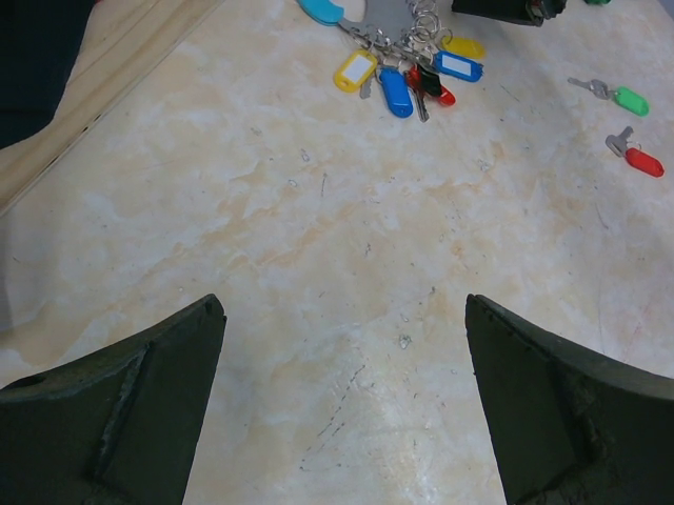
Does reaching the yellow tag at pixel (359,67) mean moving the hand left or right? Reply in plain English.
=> Relative to the gripper, the yellow tag at pixel (359,67) is on the right.
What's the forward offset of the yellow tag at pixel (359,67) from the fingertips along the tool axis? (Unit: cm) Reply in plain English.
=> Looking down the gripper's axis, the fingertips are behind the yellow tag at pixel (359,67) by 25.6 cm.
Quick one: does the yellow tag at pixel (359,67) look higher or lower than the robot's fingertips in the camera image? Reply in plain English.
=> In the camera image, the yellow tag at pixel (359,67) appears higher than the robot's fingertips.
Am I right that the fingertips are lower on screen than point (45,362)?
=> No.
